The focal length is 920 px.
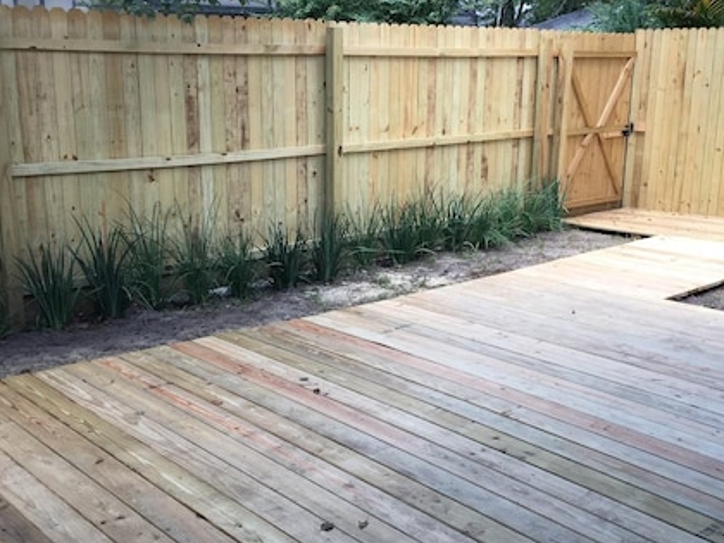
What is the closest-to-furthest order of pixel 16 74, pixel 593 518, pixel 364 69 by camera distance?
pixel 593 518
pixel 16 74
pixel 364 69

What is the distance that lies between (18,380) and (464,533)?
2.37m

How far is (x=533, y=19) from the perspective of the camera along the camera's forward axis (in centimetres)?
2023

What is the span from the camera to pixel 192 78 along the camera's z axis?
5802 millimetres

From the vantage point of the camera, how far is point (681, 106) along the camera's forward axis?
8807 mm

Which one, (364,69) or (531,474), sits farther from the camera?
(364,69)

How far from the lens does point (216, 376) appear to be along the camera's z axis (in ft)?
13.9

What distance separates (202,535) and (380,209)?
4567 mm

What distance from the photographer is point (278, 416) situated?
3.70m

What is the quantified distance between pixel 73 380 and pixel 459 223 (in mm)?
3889

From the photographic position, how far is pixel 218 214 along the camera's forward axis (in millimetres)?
6104

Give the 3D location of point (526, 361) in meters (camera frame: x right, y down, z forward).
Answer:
(0.80, 0.43, 4.39)

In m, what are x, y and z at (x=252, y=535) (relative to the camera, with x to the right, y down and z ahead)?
(-0.32, 0.78, 2.74)

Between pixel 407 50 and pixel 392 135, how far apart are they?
2.09 feet

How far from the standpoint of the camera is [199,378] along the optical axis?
420 centimetres

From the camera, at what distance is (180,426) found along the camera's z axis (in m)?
3.60

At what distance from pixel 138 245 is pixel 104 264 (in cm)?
31

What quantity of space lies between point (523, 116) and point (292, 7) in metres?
6.54

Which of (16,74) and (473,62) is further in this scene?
(473,62)

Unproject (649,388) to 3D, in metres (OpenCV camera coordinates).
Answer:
(1.28, 0.52, 3.99)

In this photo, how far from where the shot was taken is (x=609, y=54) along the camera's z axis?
346 inches

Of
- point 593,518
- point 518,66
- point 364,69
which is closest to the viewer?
point 593,518

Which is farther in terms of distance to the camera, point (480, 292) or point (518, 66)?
point (518, 66)
